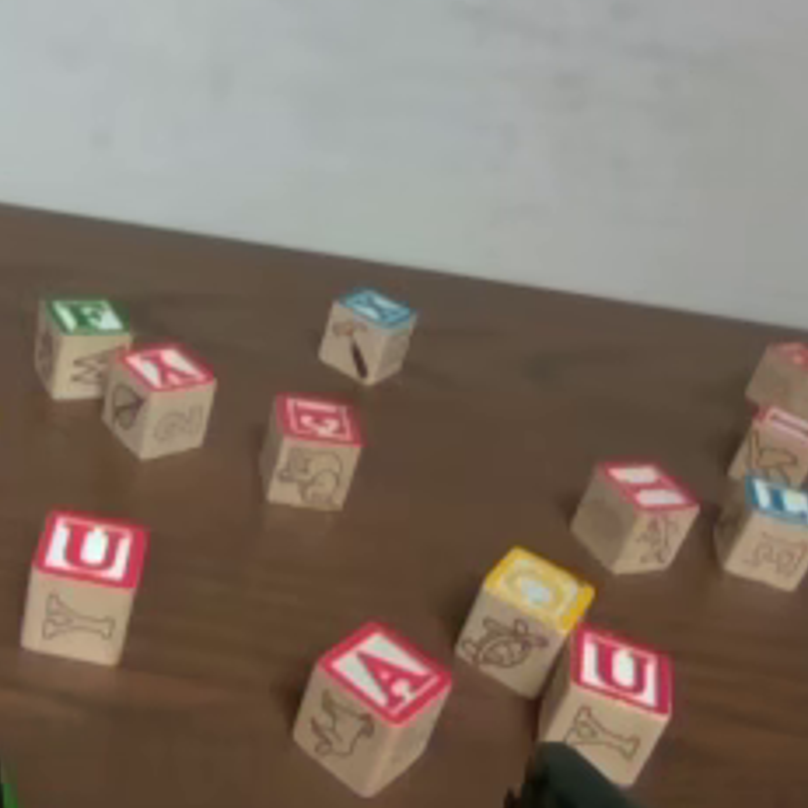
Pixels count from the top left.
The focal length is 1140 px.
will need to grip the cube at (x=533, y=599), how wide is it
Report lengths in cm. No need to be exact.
3

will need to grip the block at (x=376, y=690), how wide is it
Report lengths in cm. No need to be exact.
4

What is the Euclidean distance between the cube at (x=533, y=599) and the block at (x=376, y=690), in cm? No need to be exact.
7

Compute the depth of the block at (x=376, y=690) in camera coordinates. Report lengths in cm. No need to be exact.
31

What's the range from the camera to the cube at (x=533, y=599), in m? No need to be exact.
0.36

